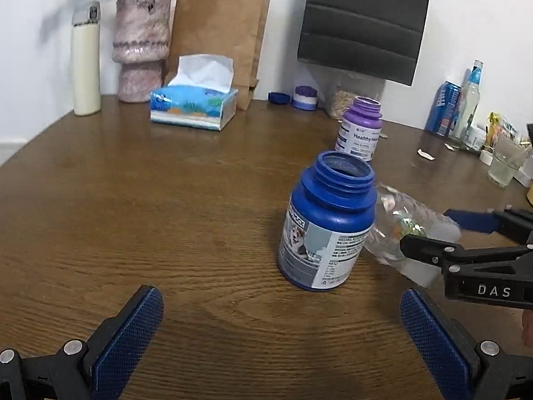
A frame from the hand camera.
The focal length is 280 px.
**In standard image pixel coordinates, would the check x(the blue bottle @ 329,219) > x(the cup @ 509,155) pass? Answer in JSON.**
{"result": "no"}

**Which side of the cup @ 509,155 do I nudge, right or left, so it ends up closer to the middle of the image? Answer in JSON.**
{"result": "right"}

